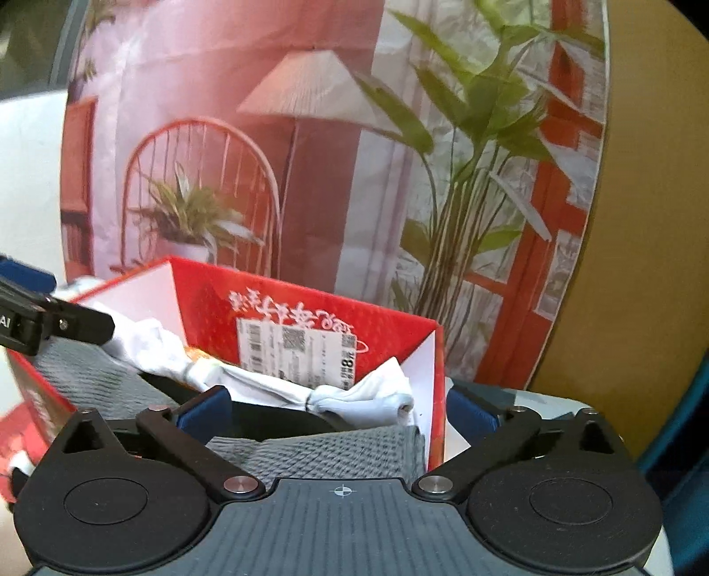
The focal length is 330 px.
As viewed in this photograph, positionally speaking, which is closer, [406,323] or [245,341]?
[406,323]

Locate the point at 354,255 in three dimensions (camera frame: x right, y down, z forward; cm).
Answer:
(2.2, -9.1, 55.5)

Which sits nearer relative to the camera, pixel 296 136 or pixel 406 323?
pixel 406 323

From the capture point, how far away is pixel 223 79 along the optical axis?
47.3 centimetres

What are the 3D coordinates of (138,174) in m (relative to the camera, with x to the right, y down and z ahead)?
(-0.446, -0.296, 0.585)

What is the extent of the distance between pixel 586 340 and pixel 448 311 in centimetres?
26.3

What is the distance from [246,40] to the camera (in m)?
0.433

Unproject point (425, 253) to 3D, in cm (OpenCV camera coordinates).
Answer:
(13.6, -9.0, 52.2)

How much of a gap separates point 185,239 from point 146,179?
0.557ft

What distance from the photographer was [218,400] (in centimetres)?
11.3

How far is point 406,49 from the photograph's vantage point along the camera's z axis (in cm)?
39.5

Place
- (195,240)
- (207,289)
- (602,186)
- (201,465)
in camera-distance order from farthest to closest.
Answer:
(195,240) > (602,186) > (207,289) > (201,465)

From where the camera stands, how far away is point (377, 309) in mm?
305

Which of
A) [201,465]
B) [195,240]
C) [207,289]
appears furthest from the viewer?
[195,240]

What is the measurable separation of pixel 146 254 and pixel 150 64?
44.1 cm

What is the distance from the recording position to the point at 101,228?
2.175 feet

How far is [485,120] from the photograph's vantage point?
41.4cm

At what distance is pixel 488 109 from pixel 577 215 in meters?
0.222

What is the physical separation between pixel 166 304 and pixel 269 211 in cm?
27.7

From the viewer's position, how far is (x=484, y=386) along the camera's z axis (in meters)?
0.464

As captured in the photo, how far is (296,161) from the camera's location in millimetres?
511

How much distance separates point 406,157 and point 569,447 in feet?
1.607

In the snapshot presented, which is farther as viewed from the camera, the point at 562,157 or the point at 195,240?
the point at 195,240
